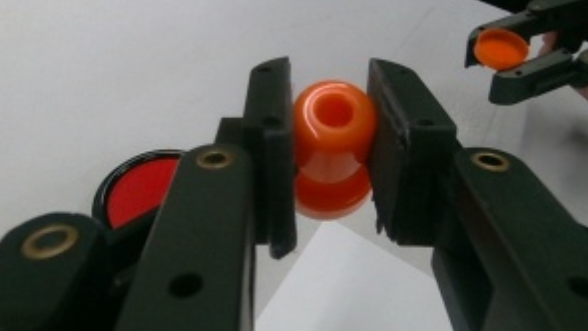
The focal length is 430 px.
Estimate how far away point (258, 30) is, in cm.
35.7
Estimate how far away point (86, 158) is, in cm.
23.9
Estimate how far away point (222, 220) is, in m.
0.058
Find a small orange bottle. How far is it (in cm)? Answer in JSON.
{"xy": [333, 148], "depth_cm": 8.9}
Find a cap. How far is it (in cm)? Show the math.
Location: (499, 48)
Endpoints: (475, 41), (524, 57)
Apparent span = √((524 - 475)² + (57 - 41)²) = 52 px
Real span ≈ 2.7 cm
Depth = focal length × real span / apparent span = 430 × 2.7 / 52 = 22.3 cm
